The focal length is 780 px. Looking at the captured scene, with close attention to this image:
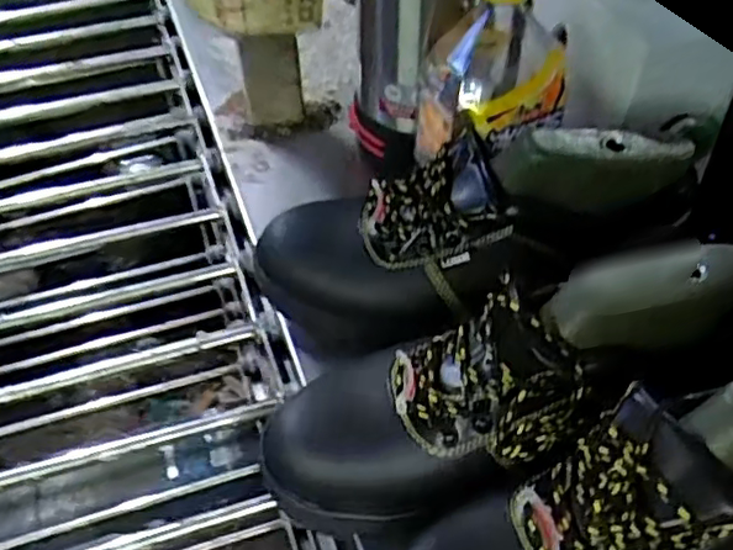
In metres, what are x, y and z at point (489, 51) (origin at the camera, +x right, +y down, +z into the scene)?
(0.092, -0.167, 0.585)

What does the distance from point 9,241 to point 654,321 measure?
107.0cm

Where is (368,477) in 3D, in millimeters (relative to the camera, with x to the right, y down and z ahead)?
(1, 108, 417)

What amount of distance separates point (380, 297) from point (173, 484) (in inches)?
18.98

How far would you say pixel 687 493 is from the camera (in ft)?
1.110

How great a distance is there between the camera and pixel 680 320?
0.403 meters

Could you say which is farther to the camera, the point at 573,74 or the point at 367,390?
the point at 573,74

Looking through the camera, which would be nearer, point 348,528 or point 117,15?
point 348,528

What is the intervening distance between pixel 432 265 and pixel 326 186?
0.208 meters

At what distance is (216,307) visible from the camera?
3.602 feet

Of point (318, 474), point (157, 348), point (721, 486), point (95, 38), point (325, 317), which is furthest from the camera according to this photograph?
point (157, 348)

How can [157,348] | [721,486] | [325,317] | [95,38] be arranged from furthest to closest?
[157,348] > [95,38] > [325,317] > [721,486]

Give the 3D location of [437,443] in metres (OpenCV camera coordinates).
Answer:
(0.037, 0.088, 0.411)

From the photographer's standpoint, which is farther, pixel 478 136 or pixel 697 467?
pixel 478 136

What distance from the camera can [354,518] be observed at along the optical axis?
0.424 meters

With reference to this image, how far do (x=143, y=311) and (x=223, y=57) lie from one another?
43.0 centimetres

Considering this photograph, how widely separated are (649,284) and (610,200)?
90mm

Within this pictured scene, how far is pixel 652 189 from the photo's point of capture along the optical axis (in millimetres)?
483

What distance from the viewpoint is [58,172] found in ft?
3.999

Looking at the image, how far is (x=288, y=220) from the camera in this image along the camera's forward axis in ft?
1.798

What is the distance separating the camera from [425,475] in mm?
417

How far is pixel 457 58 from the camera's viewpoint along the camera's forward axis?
20.58 inches

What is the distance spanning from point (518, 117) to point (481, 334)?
0.184 m
